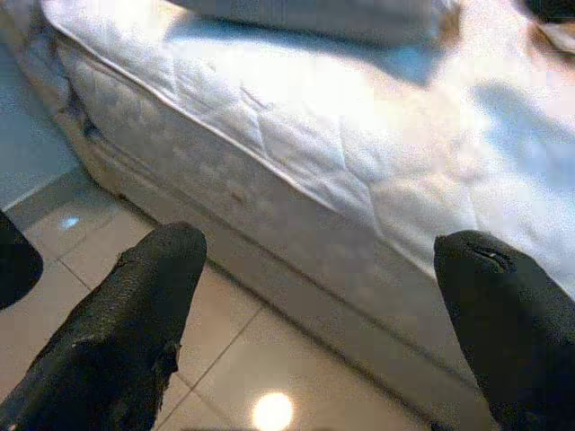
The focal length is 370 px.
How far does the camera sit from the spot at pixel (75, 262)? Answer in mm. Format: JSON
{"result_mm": 999}
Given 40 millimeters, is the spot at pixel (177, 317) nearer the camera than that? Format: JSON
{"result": false}
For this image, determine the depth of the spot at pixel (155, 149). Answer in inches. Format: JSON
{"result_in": 28.6}
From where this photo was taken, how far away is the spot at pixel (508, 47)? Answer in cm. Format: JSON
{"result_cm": 53.2}
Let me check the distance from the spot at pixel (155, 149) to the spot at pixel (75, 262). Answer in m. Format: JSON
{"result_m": 0.498}
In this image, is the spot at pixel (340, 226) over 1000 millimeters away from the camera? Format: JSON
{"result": false}
